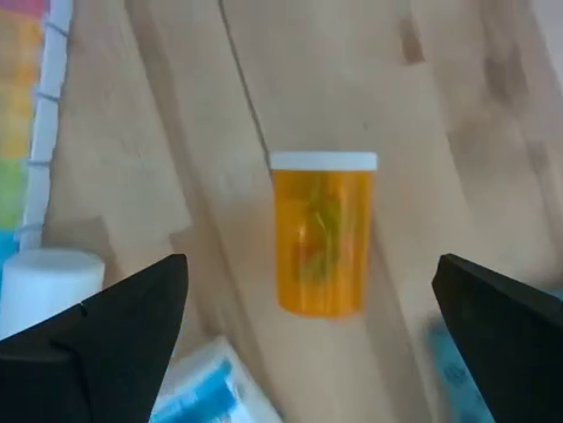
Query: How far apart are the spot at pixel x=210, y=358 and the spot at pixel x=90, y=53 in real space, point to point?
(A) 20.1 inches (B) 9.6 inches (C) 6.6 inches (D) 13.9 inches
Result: C
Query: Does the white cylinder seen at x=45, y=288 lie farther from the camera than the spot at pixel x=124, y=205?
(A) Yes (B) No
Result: B
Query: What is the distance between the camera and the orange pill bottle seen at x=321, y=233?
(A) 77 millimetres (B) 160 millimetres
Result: B
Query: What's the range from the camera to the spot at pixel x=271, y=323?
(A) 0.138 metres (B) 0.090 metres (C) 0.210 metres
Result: C
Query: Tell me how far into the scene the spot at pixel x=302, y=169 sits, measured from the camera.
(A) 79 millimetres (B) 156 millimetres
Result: B
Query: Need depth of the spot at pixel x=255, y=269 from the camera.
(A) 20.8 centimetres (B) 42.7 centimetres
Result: A
